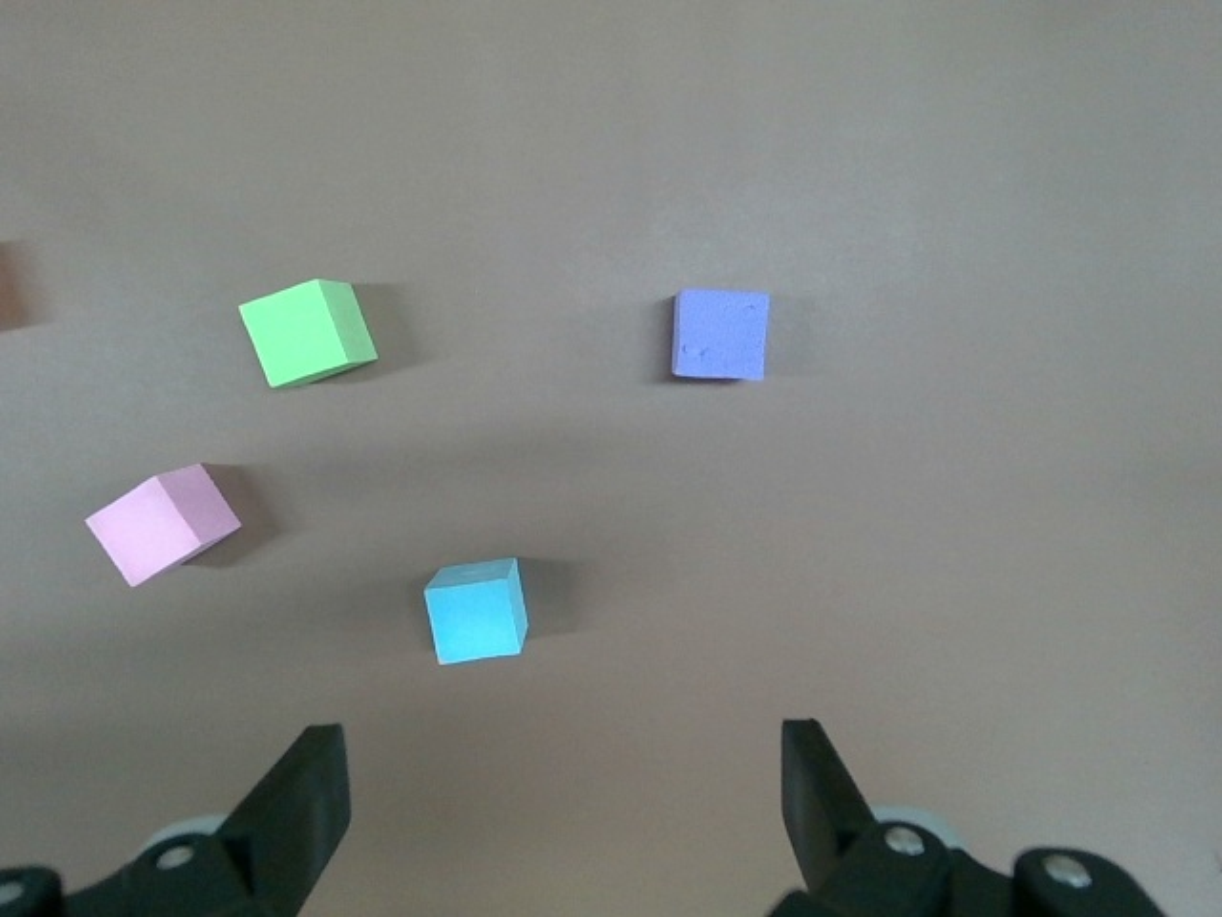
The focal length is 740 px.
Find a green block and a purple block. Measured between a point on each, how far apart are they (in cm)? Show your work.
Green block: at (308, 329), depth ≈ 50.4 cm
Purple block: at (176, 514), depth ≈ 52.3 cm
Offset in the image plane ≈ 16.4 cm
Depth offset = 52.3 − 50.4 = 1.9 cm
Straight-line distance = √(offset in the image plane² + depth offset²) = √(16.4² + 1.9²) = 16.5 cm
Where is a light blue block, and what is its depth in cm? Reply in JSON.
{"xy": [478, 602], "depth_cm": 53.0}
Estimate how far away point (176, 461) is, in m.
0.579
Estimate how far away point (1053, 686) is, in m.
0.600
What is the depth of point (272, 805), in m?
0.116
